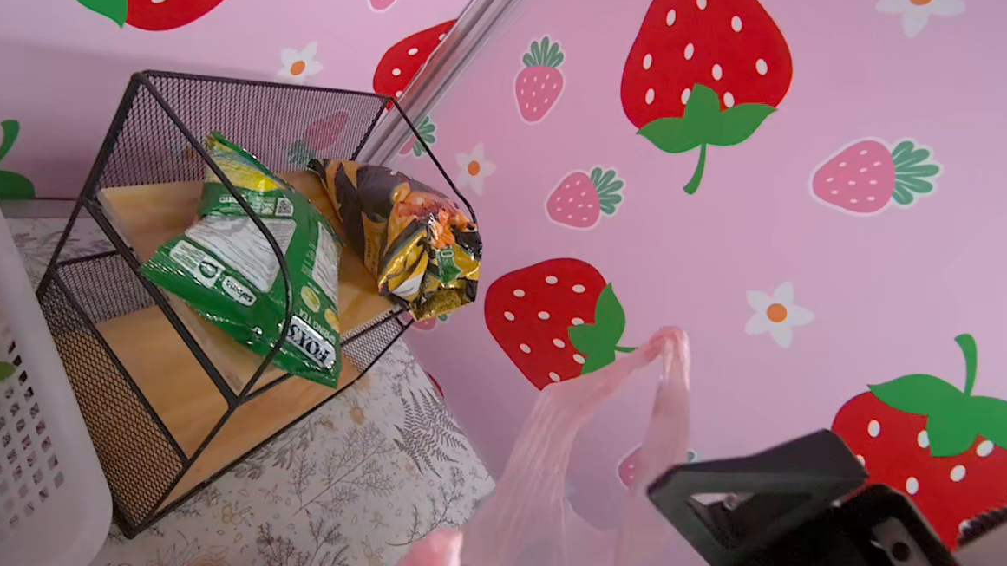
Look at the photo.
Query: Need to know the nearer one: the green packet at pixel (217, 263) or the yellow-black packet at pixel (413, 234). Reply in plain English.
Result: The green packet is in front.
Query: Okay, and how long is the yellow-black packet at pixel (413, 234)? Roughly is fine. Reply in plain English.
Result: Maybe 6in.
